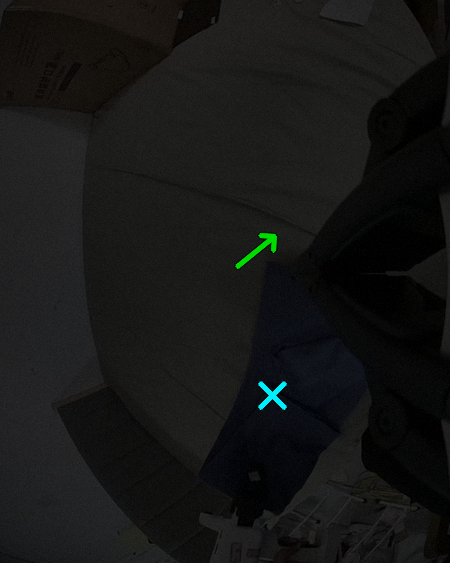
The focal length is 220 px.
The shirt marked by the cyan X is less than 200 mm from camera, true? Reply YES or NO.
NO
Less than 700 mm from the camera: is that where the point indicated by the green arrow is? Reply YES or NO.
YES
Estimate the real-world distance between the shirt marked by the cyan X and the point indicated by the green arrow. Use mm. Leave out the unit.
263
